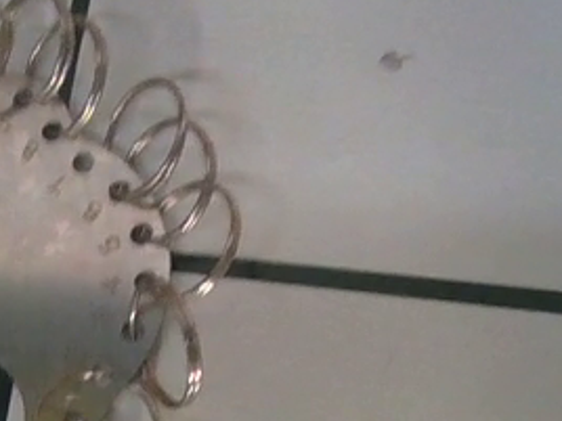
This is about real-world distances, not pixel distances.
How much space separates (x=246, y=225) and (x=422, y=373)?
0.04 m

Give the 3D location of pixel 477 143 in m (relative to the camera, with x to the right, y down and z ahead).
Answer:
(0.033, -0.011, 0.153)

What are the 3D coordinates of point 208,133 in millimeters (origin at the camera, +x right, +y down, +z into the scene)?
(-14, -14, 159)

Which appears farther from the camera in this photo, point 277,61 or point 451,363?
point 277,61

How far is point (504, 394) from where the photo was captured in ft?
0.45

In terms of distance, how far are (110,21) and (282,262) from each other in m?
0.06

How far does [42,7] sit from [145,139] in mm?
39

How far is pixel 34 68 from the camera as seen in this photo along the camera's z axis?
0.17 m

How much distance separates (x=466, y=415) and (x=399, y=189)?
0.134ft

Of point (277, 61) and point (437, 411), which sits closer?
point (437, 411)

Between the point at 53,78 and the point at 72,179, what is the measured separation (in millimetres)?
22

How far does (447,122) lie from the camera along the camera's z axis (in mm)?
155

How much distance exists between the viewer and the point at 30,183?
0.16 m

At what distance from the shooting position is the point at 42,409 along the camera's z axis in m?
0.14

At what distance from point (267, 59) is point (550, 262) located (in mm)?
63

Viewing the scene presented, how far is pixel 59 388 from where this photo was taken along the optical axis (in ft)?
0.47

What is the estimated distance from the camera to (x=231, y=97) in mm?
161

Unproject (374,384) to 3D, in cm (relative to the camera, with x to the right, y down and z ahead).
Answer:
(1.6, 2.9, 14.0)

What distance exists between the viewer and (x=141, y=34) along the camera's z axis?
168mm

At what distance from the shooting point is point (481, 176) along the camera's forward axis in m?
0.15
